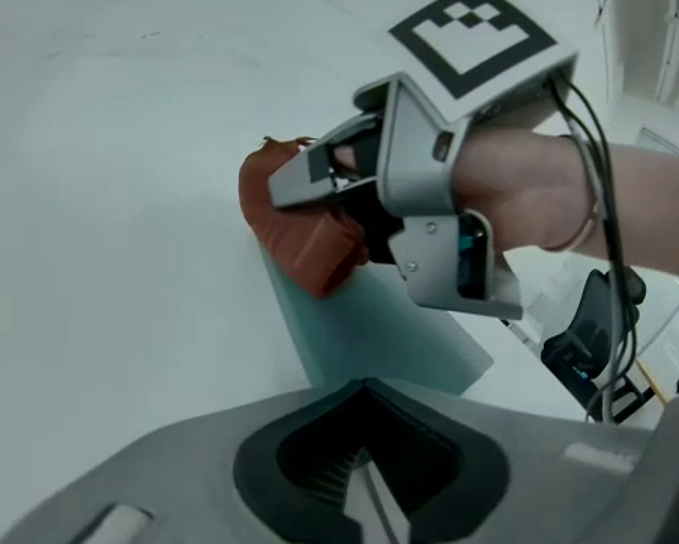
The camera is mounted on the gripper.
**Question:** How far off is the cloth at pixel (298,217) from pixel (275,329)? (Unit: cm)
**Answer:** about 7.7cm

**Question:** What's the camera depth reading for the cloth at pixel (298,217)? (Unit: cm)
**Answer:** about 15.6cm

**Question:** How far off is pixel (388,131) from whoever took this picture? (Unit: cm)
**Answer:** about 9.6cm

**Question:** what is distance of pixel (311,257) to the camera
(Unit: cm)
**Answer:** about 15.2cm

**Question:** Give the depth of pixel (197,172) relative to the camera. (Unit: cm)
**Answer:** about 27.5cm

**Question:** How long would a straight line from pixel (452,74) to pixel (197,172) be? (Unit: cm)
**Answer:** about 31.9cm

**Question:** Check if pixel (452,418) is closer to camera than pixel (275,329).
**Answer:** yes

